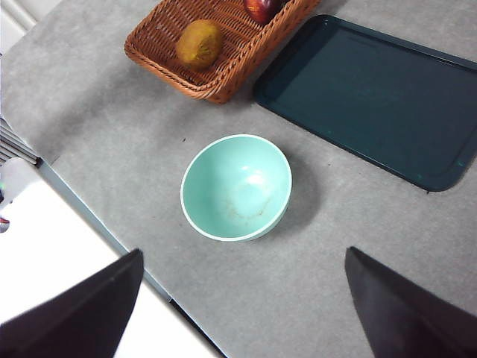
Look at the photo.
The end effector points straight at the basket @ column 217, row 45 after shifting 3.7 cm left and 7.5 cm up.
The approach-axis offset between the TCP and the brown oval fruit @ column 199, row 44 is 37.8 cm.
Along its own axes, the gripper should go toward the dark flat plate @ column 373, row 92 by 15.3 cm right and 2.1 cm up.
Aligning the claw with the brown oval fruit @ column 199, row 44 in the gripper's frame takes 6.0 cm left and 7.6 cm up.
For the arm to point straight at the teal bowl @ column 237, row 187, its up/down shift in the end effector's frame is 8.3 cm down.
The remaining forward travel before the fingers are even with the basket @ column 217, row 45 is 39.1 cm.
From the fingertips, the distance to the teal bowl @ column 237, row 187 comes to 27.7 cm.
